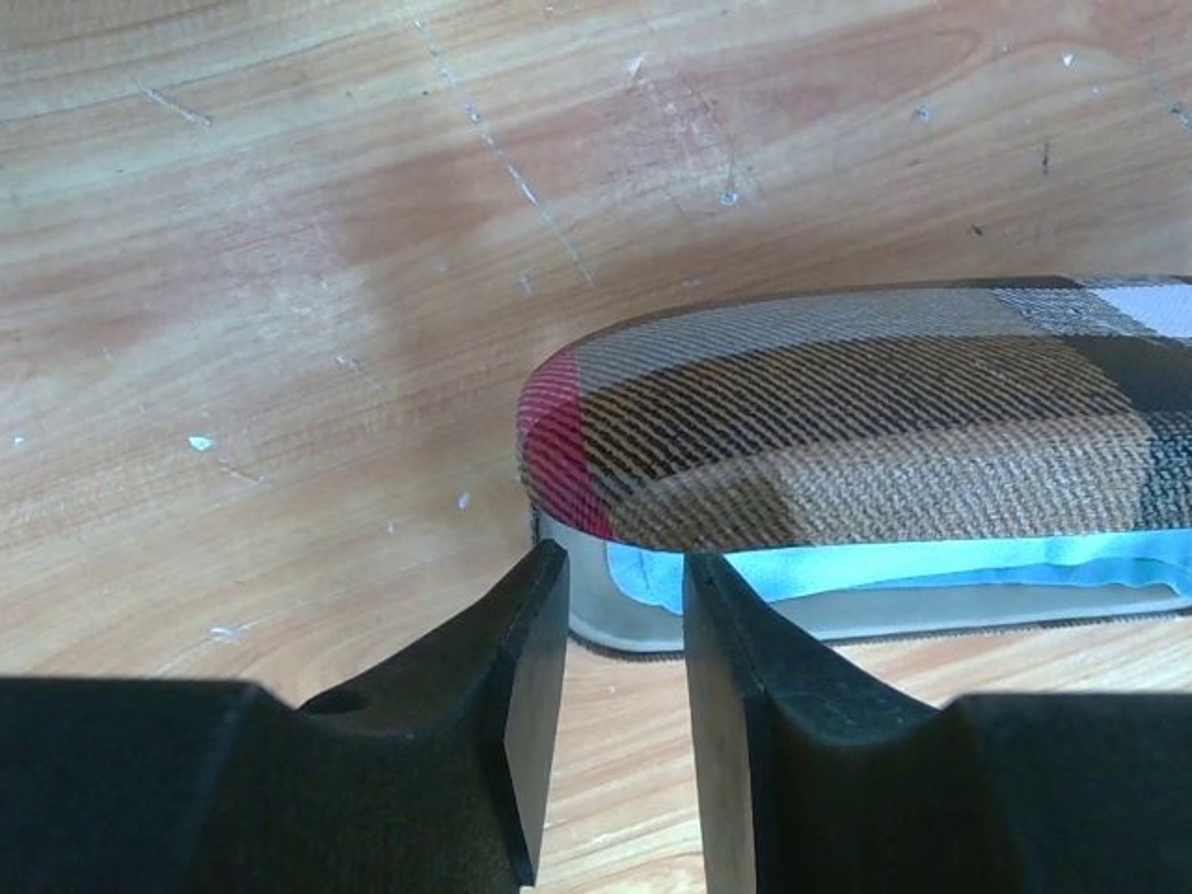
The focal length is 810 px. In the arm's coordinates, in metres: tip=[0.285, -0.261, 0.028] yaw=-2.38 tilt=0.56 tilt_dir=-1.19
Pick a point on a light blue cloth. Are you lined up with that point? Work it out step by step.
Light blue cloth: at (1181, 559)
Where the gripper would land: (621, 548)
Gap right in the picture: about 0.116 m
Gap up in the picture: about -0.007 m
Picture right, in the arm's axes = (cos(yaw), sin(yaw)) = (cos(-2.38), sin(-2.38)) = (-0.724, -0.690)
Picture up, in the arm's axes = (-sin(yaw), cos(yaw)) = (0.690, -0.724)
Move = gap right * picture right + gap up * picture up = 0.116 * (-0.724, -0.690) + (-0.007) * (0.690, -0.724) = (-0.089, -0.075) m
Target = tip + move = (0.285, -0.261) + (-0.089, -0.075) = (0.196, -0.336) m
Length of the move = sqrt((-0.089)^2 + (-0.075)^2) = 0.116 m
Lined up (within 0.02 m)? 0.116 >= 0.02, so no
